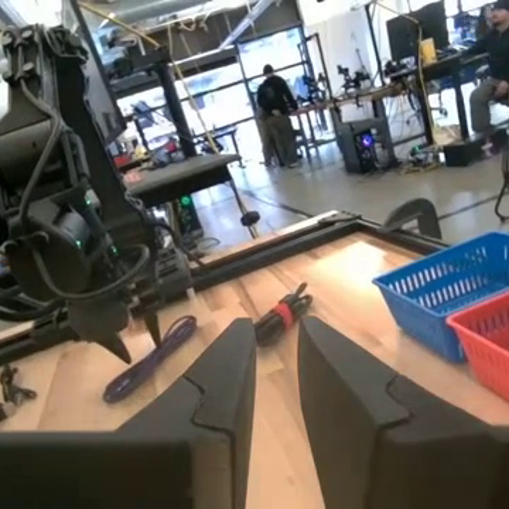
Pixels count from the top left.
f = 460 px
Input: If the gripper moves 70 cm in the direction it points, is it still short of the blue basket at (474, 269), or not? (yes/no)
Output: no
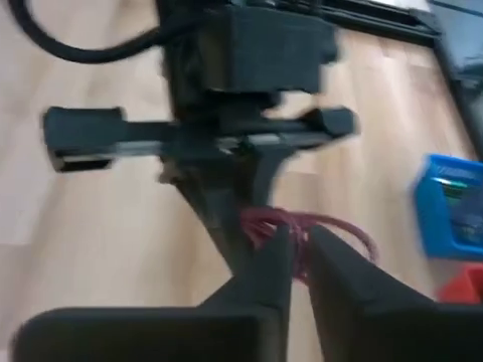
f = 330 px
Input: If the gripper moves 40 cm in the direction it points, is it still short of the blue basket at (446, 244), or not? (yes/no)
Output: no
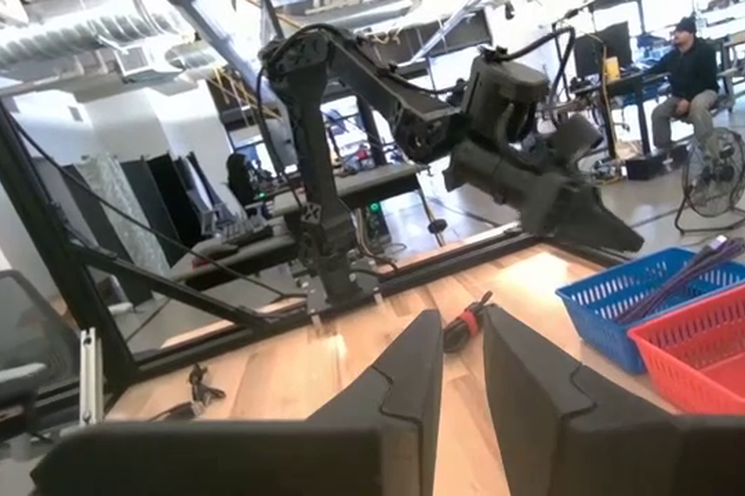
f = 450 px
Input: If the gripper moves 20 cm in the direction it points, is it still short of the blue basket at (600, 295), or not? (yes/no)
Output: yes
